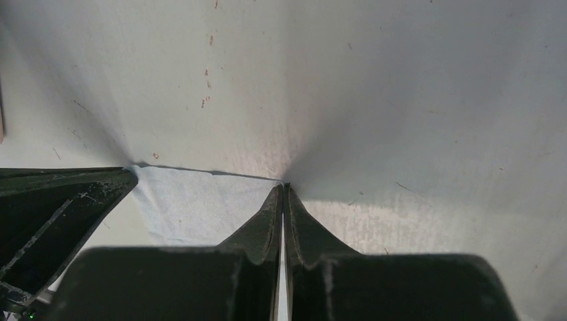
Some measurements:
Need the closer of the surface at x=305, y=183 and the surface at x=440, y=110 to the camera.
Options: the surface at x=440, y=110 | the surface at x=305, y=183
the surface at x=440, y=110

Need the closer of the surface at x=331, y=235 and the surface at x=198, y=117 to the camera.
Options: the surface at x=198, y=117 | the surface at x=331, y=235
the surface at x=331, y=235

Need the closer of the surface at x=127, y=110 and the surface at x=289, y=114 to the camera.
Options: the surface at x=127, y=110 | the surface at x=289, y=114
the surface at x=289, y=114

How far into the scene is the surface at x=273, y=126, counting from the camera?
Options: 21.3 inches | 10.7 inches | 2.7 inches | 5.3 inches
5.3 inches

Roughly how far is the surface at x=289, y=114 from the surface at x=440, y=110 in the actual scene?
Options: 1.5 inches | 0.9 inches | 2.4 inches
2.4 inches

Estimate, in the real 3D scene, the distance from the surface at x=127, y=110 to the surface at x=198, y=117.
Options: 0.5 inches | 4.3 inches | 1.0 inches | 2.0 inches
2.0 inches

